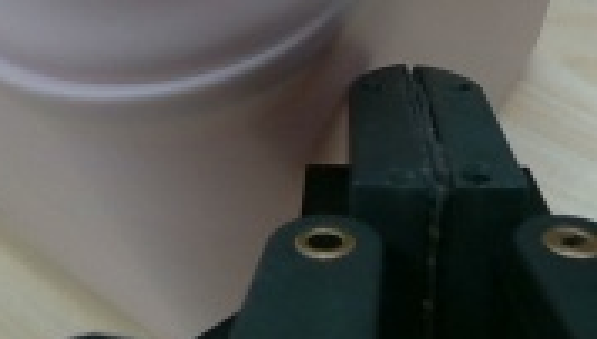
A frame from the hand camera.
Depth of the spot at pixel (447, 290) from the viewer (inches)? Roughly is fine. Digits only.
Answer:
3
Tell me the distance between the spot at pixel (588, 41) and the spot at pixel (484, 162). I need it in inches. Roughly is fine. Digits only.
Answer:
7
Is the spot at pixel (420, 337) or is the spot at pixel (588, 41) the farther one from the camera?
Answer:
spot at pixel (588, 41)
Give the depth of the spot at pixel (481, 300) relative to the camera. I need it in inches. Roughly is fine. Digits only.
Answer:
3
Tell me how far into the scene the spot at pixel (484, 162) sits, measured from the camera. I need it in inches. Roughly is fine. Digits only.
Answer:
3
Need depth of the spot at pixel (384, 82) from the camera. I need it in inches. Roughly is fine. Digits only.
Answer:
4
